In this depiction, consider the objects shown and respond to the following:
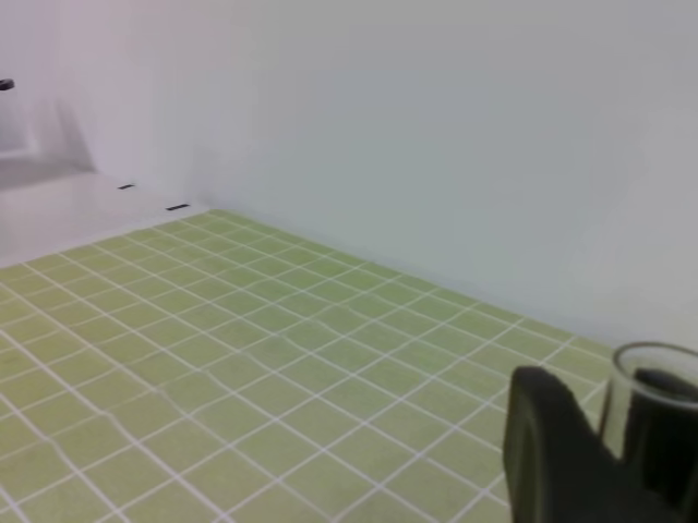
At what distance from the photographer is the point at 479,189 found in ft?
1.960

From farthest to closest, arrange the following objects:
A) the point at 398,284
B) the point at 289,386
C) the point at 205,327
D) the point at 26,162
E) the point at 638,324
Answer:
the point at 26,162
the point at 398,284
the point at 205,327
the point at 638,324
the point at 289,386

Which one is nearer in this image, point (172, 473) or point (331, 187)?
point (172, 473)

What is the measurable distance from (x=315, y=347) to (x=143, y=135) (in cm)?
58.0

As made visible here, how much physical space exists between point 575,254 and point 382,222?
0.211 metres

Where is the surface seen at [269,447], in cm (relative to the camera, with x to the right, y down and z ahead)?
(-4.4, 10.8, 42.9)

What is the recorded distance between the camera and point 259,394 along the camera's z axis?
483mm

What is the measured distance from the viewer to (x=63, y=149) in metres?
1.193

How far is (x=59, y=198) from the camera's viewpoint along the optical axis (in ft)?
3.267

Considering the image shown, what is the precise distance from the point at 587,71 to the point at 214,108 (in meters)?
0.487

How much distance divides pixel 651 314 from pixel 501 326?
11.8 centimetres

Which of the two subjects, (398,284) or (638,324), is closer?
(638,324)

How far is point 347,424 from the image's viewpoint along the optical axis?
45.0 centimetres

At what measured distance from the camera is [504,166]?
0.572 m

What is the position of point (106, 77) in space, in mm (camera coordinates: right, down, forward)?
(-347, -304, 1005)

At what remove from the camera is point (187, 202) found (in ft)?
3.138

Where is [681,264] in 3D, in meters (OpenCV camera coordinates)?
(0.254, -0.012, 0.495)

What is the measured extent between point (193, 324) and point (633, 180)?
376 mm

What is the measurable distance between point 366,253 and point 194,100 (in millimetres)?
329

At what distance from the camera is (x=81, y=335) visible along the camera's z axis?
57.0cm

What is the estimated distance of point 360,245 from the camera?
28.66 inches

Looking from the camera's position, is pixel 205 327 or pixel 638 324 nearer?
pixel 638 324

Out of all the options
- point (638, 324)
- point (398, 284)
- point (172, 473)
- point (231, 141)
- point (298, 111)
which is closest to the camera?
point (172, 473)
